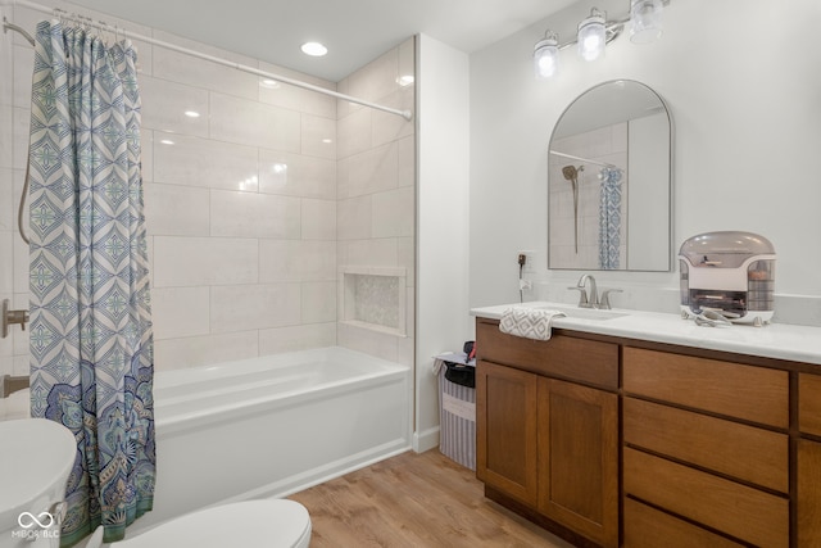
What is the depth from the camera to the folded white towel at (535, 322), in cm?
179.2
